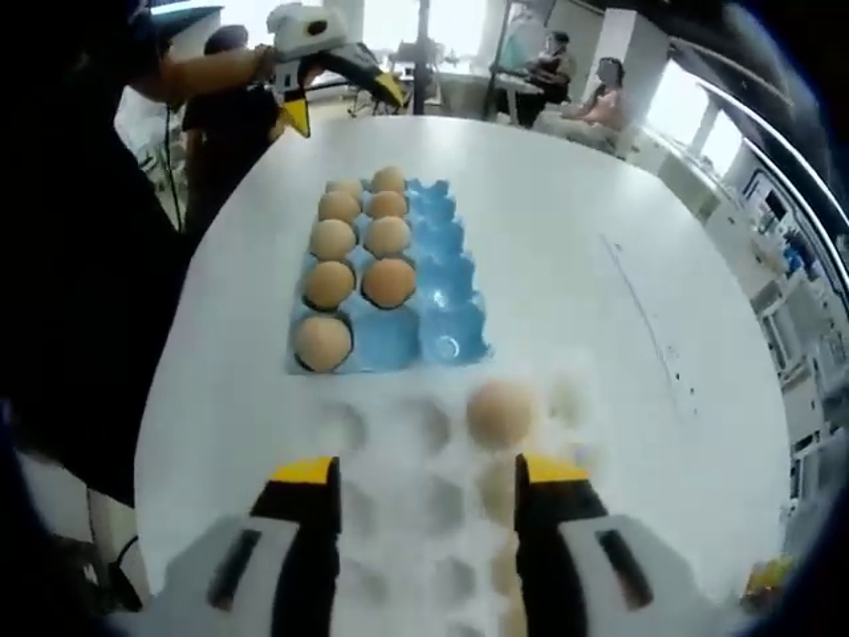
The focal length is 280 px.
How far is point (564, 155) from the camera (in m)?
0.501
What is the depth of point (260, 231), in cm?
28.3
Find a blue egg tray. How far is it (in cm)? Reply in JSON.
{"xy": [438, 325], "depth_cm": 20.2}
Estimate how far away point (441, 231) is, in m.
0.257
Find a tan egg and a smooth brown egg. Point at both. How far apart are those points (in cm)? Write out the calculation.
Tan egg: pixel (390, 278), depth ≈ 19.4 cm
Smooth brown egg: pixel (332, 239), depth ≈ 20.8 cm
Difference in the image plane ≈ 6.2 cm
Depth difference = 20.8 - 19.4 = 1.4 cm
Straight-line distance = √(difference in the image plane² + depth difference²) = √(6.2² + 1.4²) = 6.4 cm
